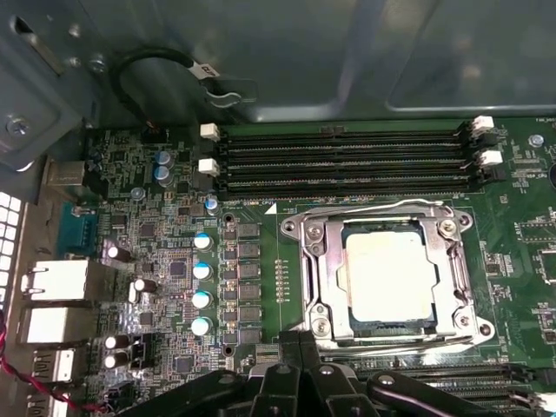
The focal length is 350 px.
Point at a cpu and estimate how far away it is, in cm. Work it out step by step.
Position in the image: (388, 276)
Edges: (346, 276), (436, 276)
Size in pixels = 436 - 346 = 90 px
Physical size ~ 4.5 cm
Depth = focal length * physical size / size in pixels = 350 * 4.5 / 90 = 17.5 cm
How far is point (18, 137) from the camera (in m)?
0.127
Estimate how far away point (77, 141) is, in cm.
18.5
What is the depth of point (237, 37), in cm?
14.4
